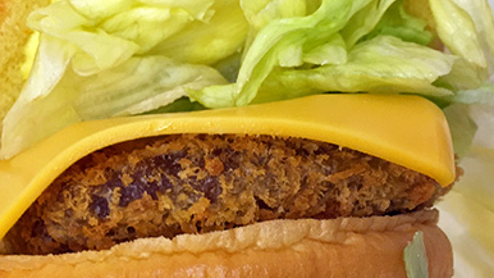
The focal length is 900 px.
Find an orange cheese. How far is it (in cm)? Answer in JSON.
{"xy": [283, 118], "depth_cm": 17.2}
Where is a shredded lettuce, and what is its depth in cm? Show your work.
Pixel: (247, 19)
Edge pixels: (32, 35), (485, 0)
Size in the image = √((485 − 32)² + (35 − 0)²) = 454 px
Real size ≈ 9.5 cm
Distance from the camera = focal length × real size / size in the image = 900 × 9.5 / 454 = 18.8 cm
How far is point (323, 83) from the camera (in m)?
0.187
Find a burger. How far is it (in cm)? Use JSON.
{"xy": [210, 117], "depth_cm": 17.2}
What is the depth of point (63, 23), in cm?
17.7
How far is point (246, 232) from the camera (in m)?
0.170
